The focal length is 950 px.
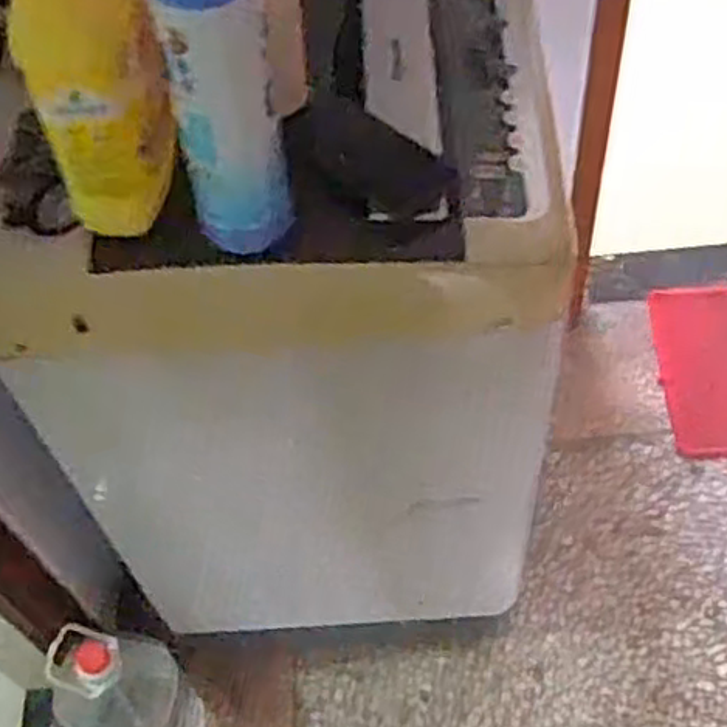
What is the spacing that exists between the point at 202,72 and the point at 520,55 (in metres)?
0.41

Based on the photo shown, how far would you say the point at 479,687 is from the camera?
1438 millimetres

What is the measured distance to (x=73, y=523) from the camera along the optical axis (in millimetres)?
1146

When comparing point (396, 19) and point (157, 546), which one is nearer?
point (396, 19)

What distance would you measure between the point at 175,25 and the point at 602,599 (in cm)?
115.8

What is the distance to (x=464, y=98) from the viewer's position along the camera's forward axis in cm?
92.8

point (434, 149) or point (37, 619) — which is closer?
point (434, 149)

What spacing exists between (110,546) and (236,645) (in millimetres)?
367

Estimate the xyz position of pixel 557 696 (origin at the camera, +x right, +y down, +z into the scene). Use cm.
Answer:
(30.1, 51.6, 141.4)

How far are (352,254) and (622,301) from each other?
1106 mm

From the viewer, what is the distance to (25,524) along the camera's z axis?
43.97 inches

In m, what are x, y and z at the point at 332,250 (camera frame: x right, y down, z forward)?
(-0.025, -0.090, 0.805)

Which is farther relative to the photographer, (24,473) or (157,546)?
(157,546)

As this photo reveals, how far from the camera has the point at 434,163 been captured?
866 mm

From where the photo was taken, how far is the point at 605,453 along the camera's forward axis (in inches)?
63.95

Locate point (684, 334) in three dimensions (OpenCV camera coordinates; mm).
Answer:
(625, -54, 1865)

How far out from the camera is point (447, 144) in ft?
2.91

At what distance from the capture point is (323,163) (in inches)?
32.05

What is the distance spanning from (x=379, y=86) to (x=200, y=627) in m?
0.80

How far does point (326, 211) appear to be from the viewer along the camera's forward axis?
800 millimetres

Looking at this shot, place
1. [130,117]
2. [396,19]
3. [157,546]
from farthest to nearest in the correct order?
[157,546], [396,19], [130,117]

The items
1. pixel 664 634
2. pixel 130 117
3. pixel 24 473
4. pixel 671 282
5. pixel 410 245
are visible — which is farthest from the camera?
pixel 671 282

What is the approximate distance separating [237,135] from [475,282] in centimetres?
24.5
